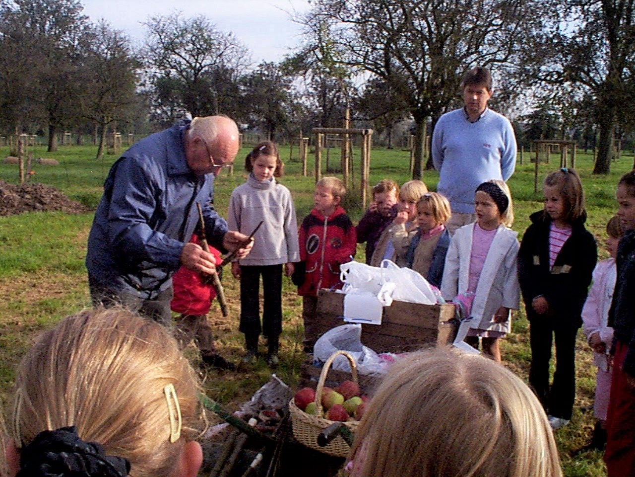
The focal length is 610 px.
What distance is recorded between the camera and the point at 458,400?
1.14 m

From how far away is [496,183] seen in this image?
4152 mm

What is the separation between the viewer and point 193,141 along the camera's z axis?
132 inches

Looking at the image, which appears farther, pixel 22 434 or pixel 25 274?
pixel 25 274

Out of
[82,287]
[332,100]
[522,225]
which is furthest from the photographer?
[332,100]

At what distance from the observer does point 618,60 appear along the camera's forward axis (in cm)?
1873

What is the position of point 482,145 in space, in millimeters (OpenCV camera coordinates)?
(1279, -719, 4734)

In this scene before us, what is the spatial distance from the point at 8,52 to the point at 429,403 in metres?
38.4

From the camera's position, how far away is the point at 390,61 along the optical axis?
61.5ft

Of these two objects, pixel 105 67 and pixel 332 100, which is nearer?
pixel 332 100

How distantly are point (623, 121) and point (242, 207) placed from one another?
16627 millimetres

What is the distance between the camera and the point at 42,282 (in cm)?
741

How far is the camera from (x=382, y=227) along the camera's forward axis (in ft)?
16.6

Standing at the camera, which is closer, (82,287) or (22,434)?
(22,434)

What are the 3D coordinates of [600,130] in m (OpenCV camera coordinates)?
(10.19, -3.88, 22.09)

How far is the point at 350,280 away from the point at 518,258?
1203mm

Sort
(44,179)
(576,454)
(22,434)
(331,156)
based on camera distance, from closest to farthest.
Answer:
(22,434) < (576,454) < (44,179) < (331,156)

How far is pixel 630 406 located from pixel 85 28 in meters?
45.4

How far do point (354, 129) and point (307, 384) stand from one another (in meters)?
6.17

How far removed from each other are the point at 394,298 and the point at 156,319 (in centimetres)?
138

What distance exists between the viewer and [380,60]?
18.8m

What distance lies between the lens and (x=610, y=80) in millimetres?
18109

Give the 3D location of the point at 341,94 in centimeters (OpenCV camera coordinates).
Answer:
(77, -468, 1997)
